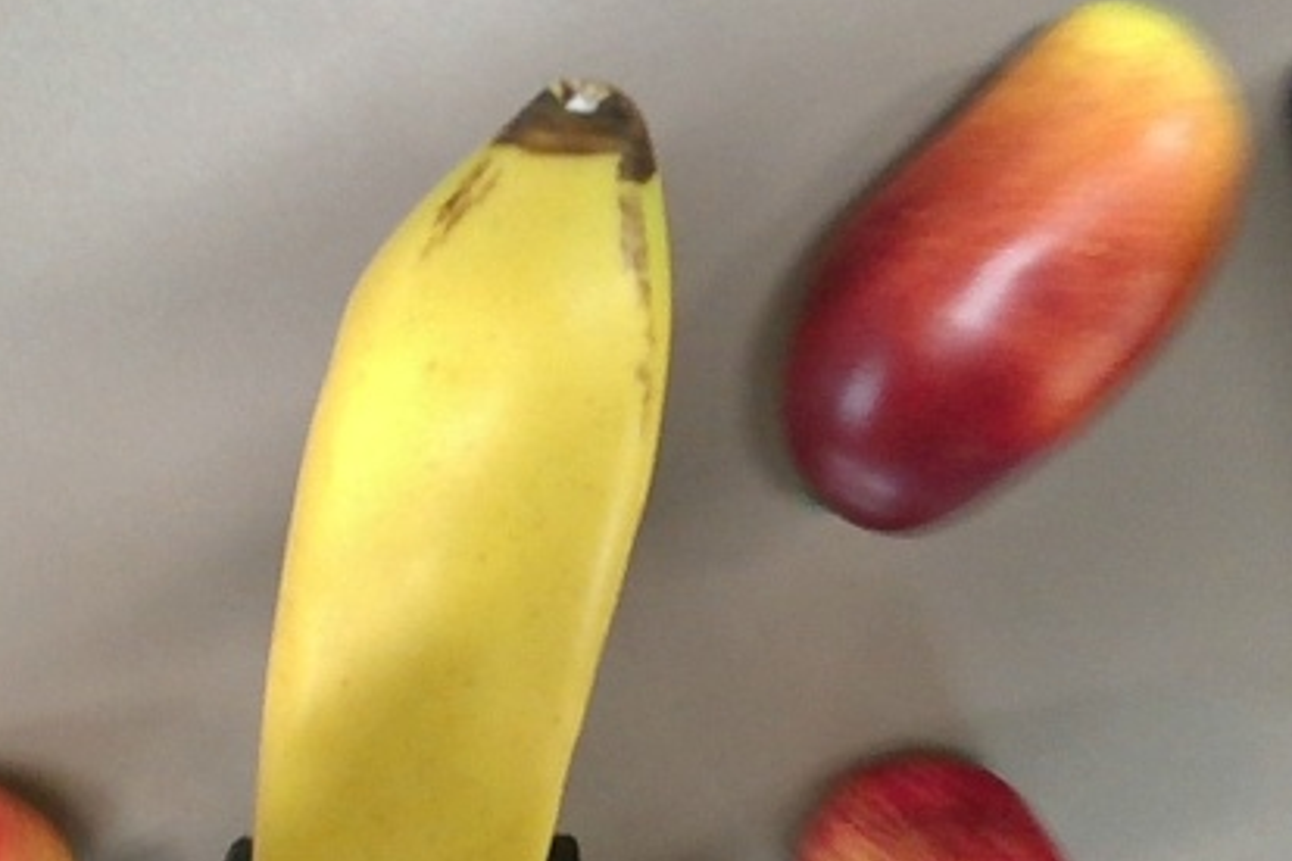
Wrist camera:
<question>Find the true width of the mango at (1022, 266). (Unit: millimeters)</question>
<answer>63 mm</answer>
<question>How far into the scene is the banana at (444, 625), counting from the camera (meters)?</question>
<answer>0.122 m</answer>
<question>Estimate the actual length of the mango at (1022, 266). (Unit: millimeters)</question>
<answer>117 mm</answer>
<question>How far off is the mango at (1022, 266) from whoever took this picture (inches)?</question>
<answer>9.2 in</answer>
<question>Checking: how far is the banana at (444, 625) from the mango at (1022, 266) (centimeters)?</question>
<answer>16.5 cm</answer>
